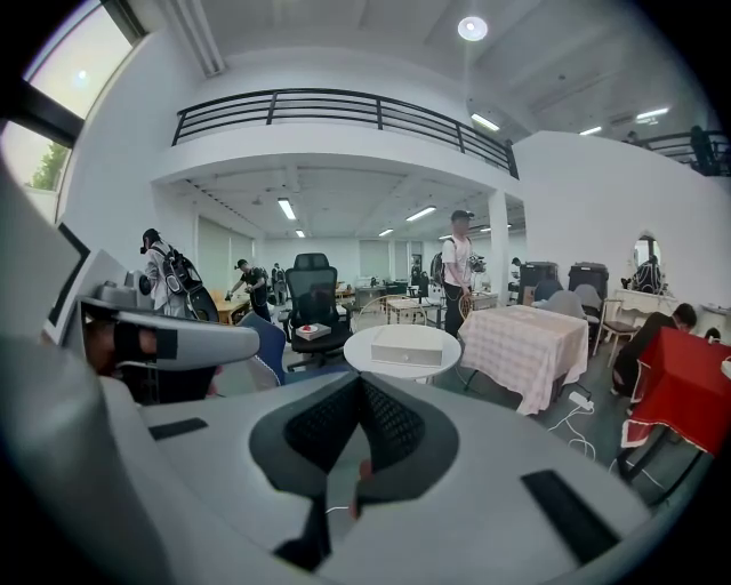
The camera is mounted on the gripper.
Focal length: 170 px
more distant of the surface at (x=258, y=146) / the surface at (x=465, y=150): The surface at (x=465, y=150).
depth of the surface at (x=446, y=147): 1.95 m.
camera-to-surface at (x=492, y=205) distance: 2.49 m.
